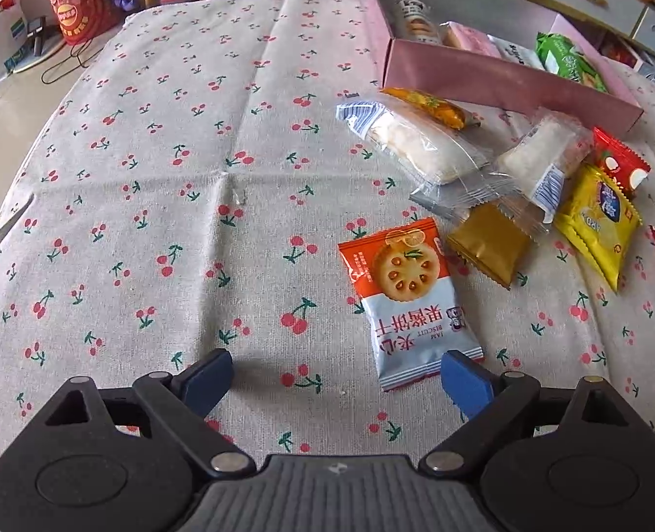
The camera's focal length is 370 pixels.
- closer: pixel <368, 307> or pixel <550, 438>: pixel <550, 438>
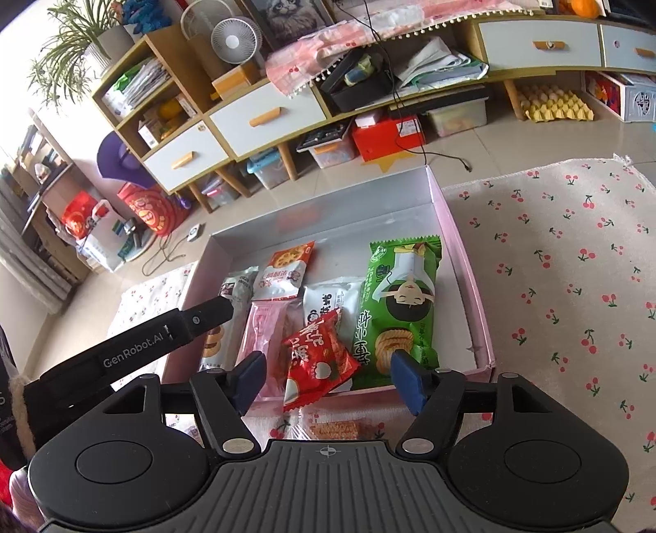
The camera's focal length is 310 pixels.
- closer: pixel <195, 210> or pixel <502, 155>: pixel <502, 155>
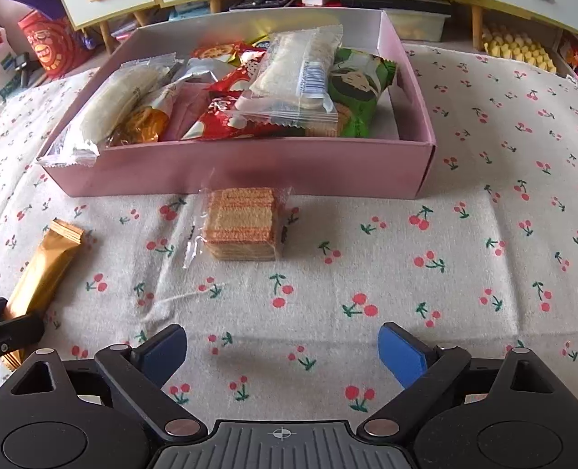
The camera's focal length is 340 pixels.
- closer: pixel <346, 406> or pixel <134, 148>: pixel <346, 406>
